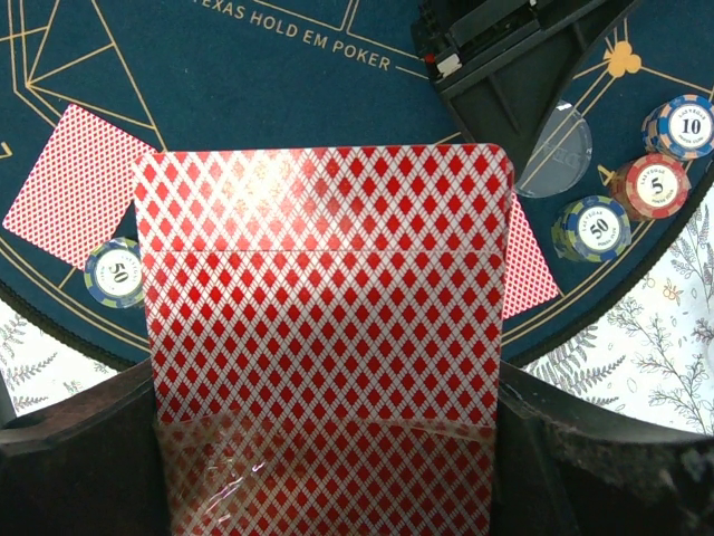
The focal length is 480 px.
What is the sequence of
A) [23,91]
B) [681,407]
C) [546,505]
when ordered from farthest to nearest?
1. [681,407]
2. [23,91]
3. [546,505]

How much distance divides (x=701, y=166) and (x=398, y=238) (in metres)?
0.337

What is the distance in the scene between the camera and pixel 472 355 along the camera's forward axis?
84 mm

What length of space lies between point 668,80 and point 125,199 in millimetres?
360

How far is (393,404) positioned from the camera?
86mm

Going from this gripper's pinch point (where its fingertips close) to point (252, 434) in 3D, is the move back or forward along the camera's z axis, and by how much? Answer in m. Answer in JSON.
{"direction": "back", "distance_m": 0.062}

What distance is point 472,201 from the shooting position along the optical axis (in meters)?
0.081

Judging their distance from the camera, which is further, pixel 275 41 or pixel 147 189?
pixel 275 41

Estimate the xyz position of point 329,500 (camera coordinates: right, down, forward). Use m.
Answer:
(-0.005, 0.043, 0.089)

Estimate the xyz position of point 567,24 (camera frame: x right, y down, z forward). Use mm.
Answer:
(87, -101, 206)

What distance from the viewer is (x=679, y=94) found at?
12.99 inches

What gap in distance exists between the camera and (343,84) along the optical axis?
307 millimetres

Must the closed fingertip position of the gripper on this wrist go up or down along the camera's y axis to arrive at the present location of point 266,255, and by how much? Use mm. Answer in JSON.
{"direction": "up", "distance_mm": 22}

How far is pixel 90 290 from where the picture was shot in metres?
0.265

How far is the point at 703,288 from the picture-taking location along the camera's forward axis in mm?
333

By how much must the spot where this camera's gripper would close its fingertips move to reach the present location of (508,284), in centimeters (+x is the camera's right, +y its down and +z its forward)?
(10.6, -1.0, 16.3)

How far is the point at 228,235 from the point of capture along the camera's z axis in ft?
0.268

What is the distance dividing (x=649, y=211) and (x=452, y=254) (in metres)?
0.282

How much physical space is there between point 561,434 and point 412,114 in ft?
0.897

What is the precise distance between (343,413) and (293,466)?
1.4 centimetres

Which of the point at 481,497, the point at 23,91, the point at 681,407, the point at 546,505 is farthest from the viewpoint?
the point at 681,407

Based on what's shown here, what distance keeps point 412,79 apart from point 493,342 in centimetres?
26.4

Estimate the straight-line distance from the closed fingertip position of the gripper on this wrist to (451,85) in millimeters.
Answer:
135

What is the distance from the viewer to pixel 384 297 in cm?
8.2

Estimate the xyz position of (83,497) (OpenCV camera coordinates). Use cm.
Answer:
(-3.7, 3.1, 6.1)

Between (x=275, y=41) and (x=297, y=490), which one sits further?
(x=275, y=41)

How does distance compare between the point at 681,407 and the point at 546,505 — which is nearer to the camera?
the point at 546,505
